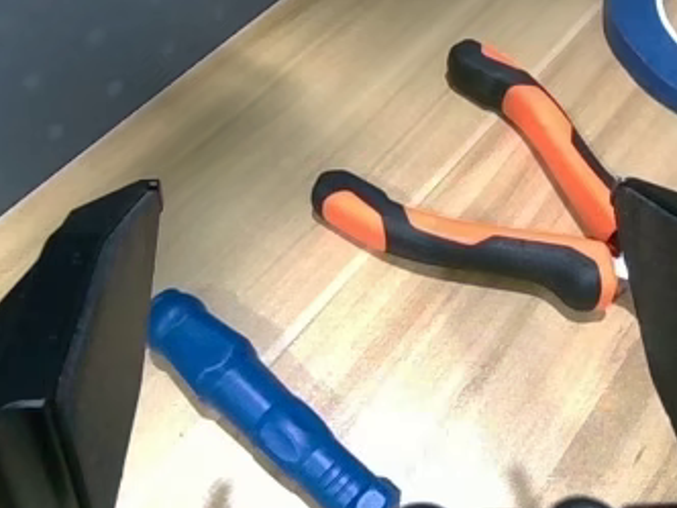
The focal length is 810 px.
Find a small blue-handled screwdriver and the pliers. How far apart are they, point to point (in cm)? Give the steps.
Small blue-handled screwdriver: at (206, 351), depth ≈ 22.6 cm
Pliers: at (582, 270), depth ≈ 25.0 cm
Gap in the image plane ≈ 11.4 cm
Depth gap = 25.0 - 22.6 = 2.4 cm
Total distance = √(gap in the image plane² + depth gap²) = √(11.4² + 2.4²) = 11.6 cm
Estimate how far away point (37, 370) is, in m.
0.081
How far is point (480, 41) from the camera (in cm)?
32.8
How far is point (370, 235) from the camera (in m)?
0.265
